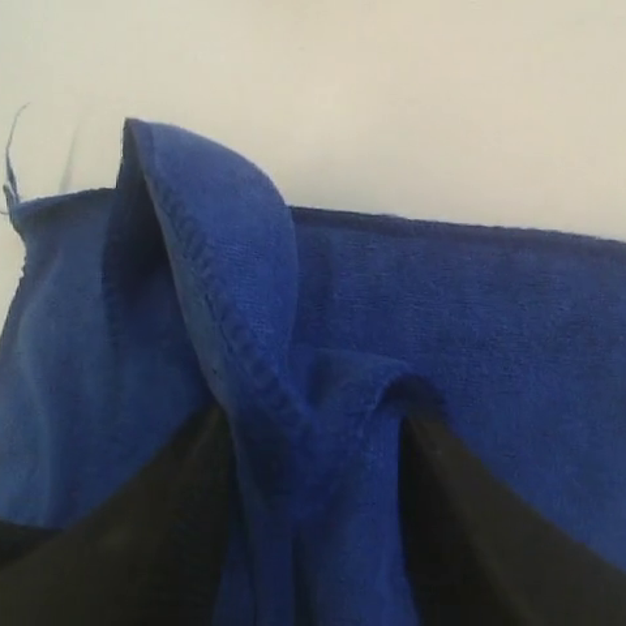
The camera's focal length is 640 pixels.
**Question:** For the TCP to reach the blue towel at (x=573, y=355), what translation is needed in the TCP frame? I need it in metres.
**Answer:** Right 0.065 m, up 0.001 m, forward 0.040 m

